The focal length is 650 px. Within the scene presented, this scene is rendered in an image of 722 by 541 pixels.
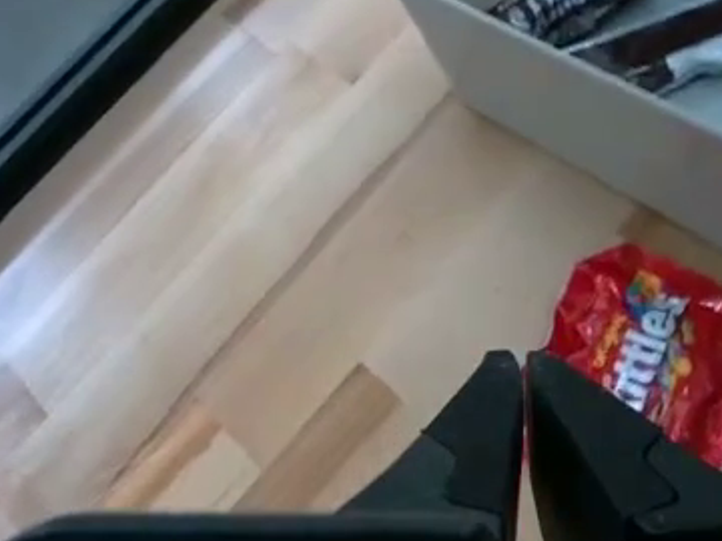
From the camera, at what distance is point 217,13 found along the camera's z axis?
327 millimetres

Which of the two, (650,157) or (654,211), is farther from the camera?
(654,211)

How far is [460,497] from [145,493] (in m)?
0.225

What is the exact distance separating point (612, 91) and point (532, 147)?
0.281ft

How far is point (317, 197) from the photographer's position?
273 millimetres

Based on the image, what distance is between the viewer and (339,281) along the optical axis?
25.7cm

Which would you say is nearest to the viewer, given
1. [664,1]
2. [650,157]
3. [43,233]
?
[650,157]

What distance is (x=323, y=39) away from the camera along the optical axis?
299 millimetres

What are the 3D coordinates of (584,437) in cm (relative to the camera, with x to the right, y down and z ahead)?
(2.5, 1.9, 7.1)

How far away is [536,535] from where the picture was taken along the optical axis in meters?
0.203

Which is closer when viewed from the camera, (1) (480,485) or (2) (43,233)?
(1) (480,485)

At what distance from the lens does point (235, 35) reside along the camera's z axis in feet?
1.042

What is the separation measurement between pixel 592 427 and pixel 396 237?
18.5 centimetres

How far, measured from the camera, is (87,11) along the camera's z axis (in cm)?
164.9

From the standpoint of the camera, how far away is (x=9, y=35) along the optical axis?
171.0 centimetres

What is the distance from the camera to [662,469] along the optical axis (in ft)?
0.203

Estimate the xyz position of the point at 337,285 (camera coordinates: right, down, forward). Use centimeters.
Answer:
(-0.8, 0.6, 25.7)

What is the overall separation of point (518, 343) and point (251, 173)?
0.451 ft

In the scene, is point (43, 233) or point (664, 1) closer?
point (664, 1)

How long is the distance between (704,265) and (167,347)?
0.208 metres

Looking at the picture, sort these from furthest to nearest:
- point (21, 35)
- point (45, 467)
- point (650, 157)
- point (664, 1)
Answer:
point (21, 35), point (45, 467), point (664, 1), point (650, 157)

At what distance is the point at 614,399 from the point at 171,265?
236 mm

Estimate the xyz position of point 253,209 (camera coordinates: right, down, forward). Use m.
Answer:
(-0.044, -0.026, 0.282)
